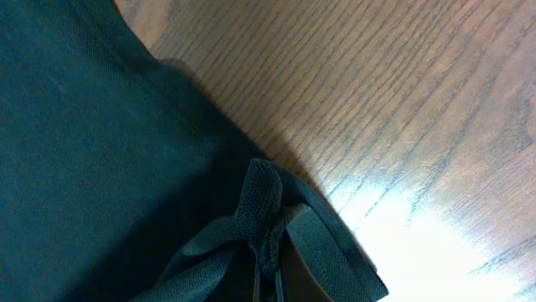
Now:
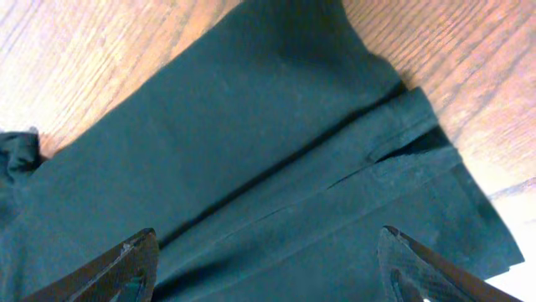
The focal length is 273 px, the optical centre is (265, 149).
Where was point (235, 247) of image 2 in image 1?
out of view
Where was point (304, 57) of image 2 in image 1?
[211, 126]
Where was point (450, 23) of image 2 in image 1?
[389, 75]
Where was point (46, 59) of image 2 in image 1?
out of view
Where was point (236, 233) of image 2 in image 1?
out of view
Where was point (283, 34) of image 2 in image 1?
[178, 97]
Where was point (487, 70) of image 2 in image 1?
[438, 132]
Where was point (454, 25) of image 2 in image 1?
[395, 78]
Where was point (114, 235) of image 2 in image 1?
out of view
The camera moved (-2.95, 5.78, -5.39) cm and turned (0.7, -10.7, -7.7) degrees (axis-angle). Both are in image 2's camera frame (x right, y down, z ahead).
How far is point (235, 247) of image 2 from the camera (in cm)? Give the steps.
Same point in image 1: out of view, so can't triangulate
Depth ≈ 24.9 cm
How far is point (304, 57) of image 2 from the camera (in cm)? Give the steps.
Same point in image 1: (211, 126)
Lens distortion: small
Without the rotation = (211, 126) rotated by (-0.7, 10.7, 7.7) degrees = (266, 126)
Parallax in y = 126 − 57 = 69 px
Pixels from centre = 126 − 149 = -23 px
Depth = (focal length × move down − pixels from centre × move ahead) / parallax = (273 × 5.78 − (-23) × (-5.39)) / 69 = (1577.94 − 123.97) / 69 = 1453.97 / 69 = 21.1 cm
